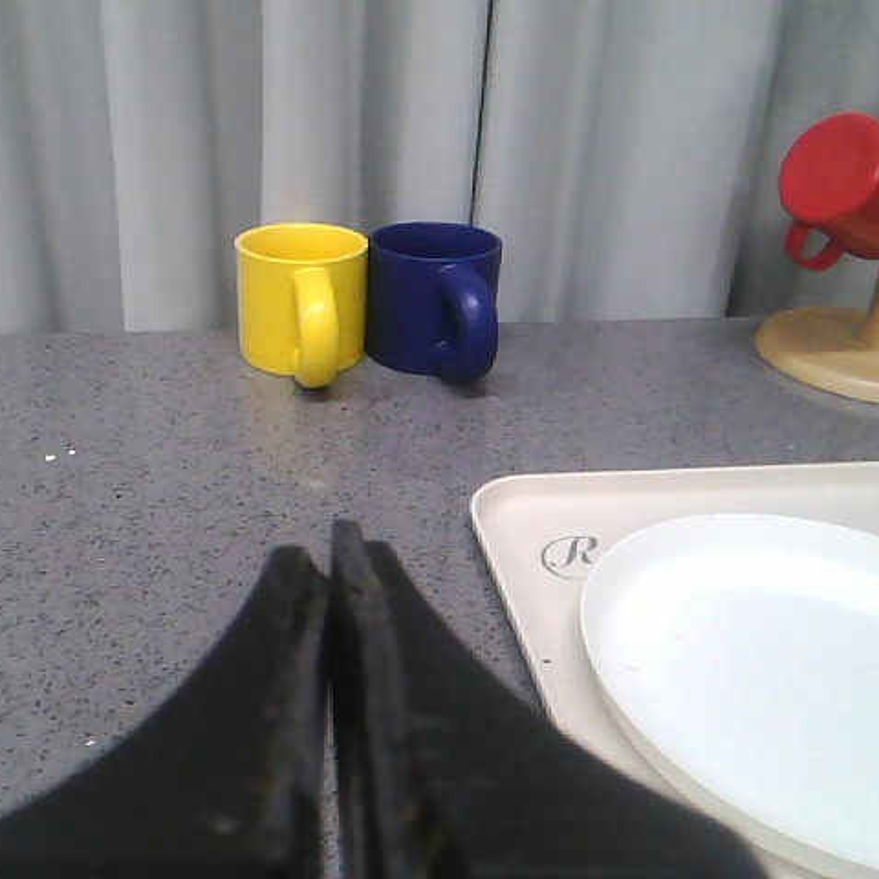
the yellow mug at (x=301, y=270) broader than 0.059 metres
yep
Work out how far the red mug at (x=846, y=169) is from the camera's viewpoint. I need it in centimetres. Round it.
approximately 51 centimetres
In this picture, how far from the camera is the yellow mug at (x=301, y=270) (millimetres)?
approximately 564 millimetres
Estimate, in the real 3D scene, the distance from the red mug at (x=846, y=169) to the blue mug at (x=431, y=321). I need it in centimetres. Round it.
approximately 25 centimetres
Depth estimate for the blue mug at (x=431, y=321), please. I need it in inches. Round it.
approximately 23 inches
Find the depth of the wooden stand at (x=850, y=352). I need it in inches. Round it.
approximately 24 inches
